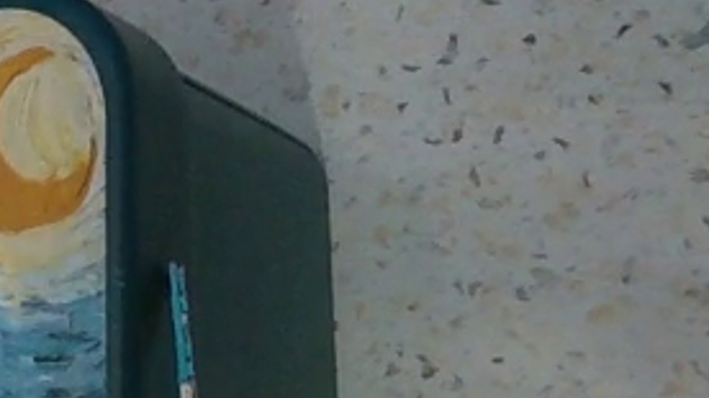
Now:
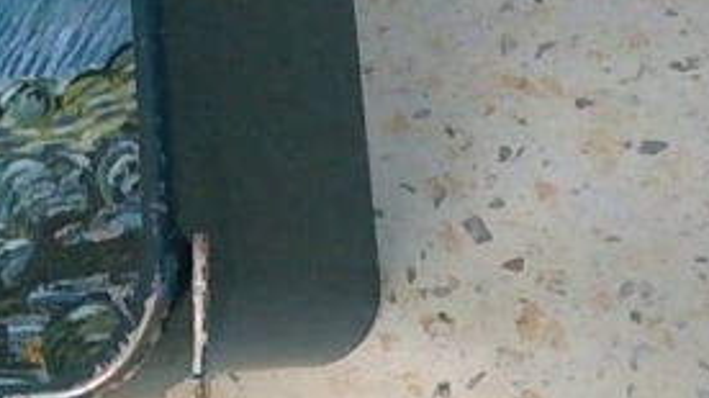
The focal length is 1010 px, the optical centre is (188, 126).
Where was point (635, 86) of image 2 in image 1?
hidden
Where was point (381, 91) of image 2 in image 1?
hidden
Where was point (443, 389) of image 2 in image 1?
out of view
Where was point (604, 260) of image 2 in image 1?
out of view
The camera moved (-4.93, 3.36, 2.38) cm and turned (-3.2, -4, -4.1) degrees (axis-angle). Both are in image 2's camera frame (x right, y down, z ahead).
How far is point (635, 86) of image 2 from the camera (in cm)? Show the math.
Same point in image 1: hidden, so can't triangulate
Estimated depth ≈ 15.0 cm
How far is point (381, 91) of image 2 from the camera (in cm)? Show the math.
Same point in image 1: hidden, so can't triangulate
Estimated depth ≈ 16.9 cm
